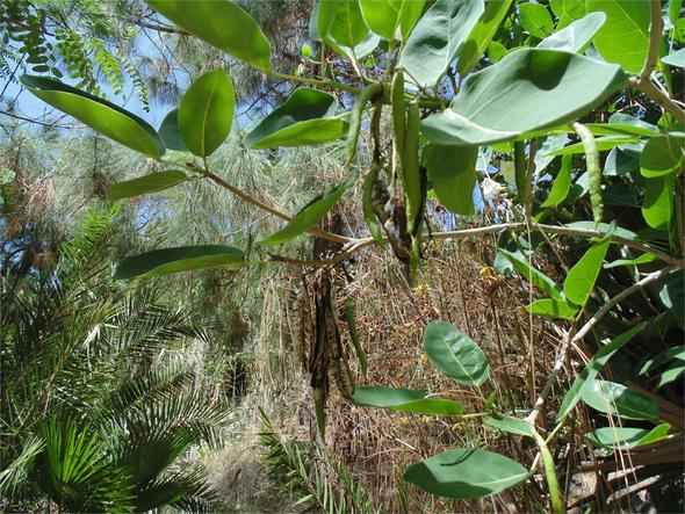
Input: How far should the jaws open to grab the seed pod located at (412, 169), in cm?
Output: roughly 1.1 cm
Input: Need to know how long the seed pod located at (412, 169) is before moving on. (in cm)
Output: roughly 10.6 cm
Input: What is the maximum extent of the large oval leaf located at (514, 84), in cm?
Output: roughly 15.0 cm
